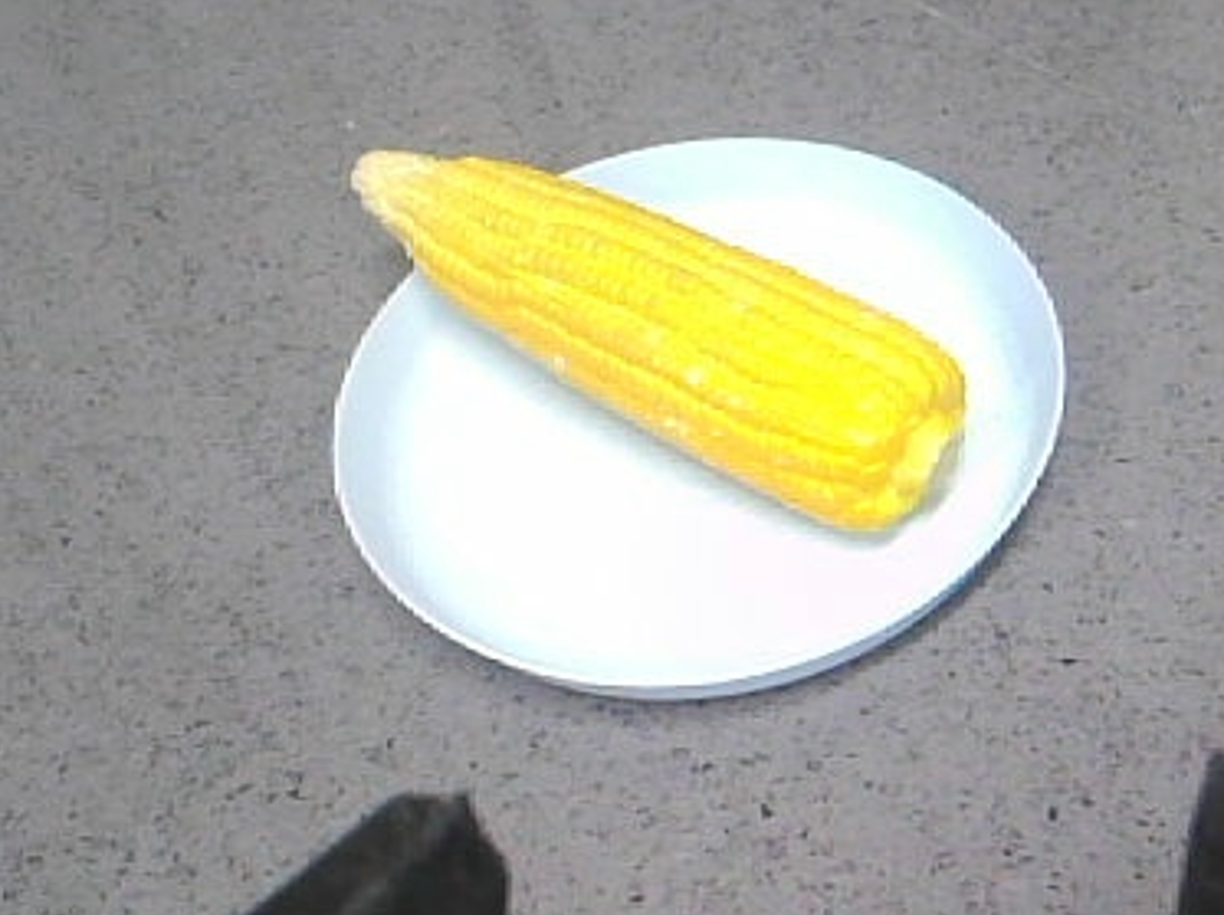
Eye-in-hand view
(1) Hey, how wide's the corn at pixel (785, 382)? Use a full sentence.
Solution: In reality, the corn at pixel (785, 382) is 4.6 centimeters wide.
